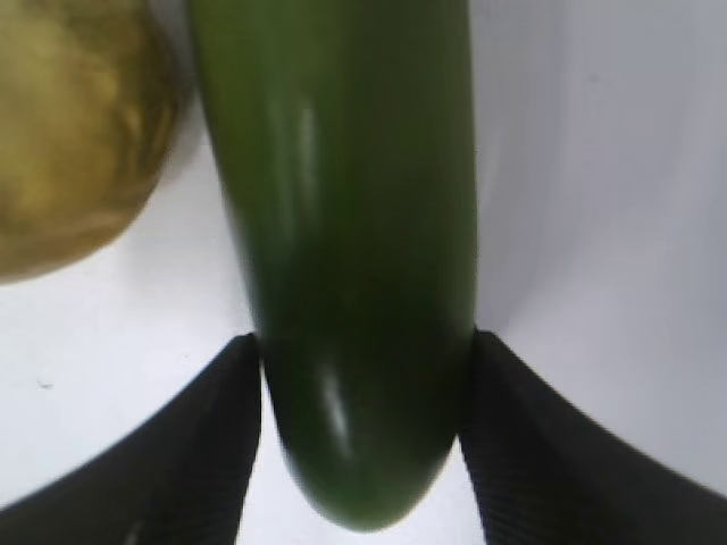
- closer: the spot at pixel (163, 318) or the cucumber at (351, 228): the cucumber at (351, 228)
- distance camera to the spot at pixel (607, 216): 0.12 m
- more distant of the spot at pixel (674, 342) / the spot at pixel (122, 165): the spot at pixel (674, 342)
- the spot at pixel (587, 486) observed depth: 0.07 m
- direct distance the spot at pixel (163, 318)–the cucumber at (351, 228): 0.07 m
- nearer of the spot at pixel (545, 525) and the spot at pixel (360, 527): the spot at pixel (545, 525)
